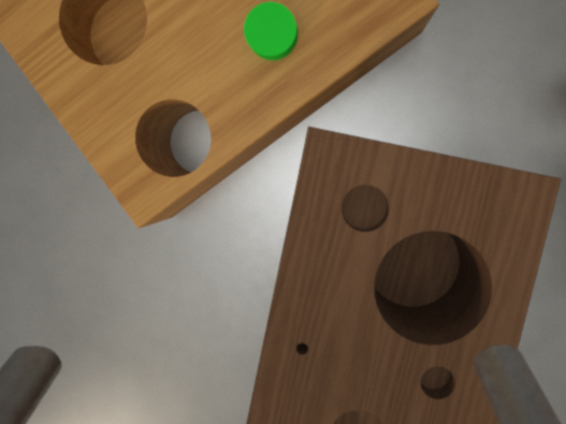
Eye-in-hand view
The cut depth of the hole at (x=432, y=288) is 1.7 inches.
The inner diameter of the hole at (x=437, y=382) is 0.5 inches.
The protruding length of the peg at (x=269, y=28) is 0.3 inches.
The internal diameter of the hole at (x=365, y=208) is 0.7 inches.
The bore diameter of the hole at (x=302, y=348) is 0.2 inches.
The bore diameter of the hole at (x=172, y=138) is 1.3 inches.
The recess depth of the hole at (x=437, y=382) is 0.3 inches.
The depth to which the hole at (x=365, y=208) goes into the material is 0.3 inches.
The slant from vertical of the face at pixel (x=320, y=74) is 90°.
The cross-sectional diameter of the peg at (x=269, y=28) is 0.8 inches.
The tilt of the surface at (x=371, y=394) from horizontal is 0°.
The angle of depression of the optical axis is 80°.
